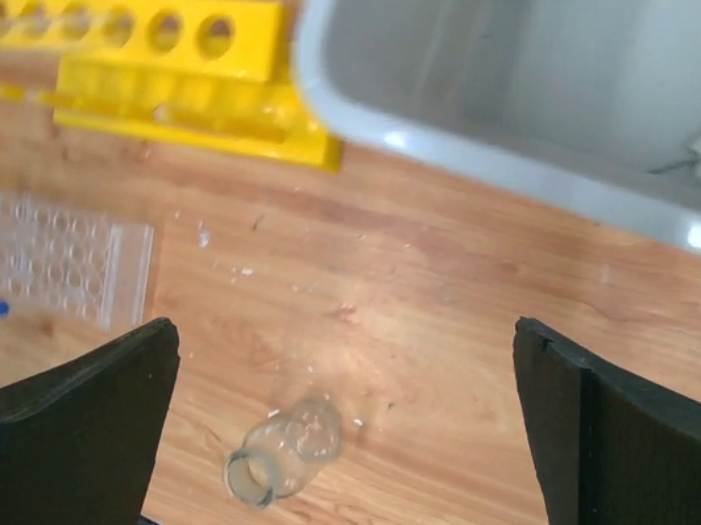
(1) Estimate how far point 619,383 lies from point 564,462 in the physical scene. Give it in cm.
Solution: Roughly 2.3 cm
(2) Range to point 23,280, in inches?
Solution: Roughly 18.3 in
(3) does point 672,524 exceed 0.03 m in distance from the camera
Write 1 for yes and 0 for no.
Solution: 1
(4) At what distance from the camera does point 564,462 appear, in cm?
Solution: Roughly 10.9 cm
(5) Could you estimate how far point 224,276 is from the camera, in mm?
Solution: Roughly 402 mm
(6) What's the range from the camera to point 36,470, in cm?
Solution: Roughly 8.7 cm
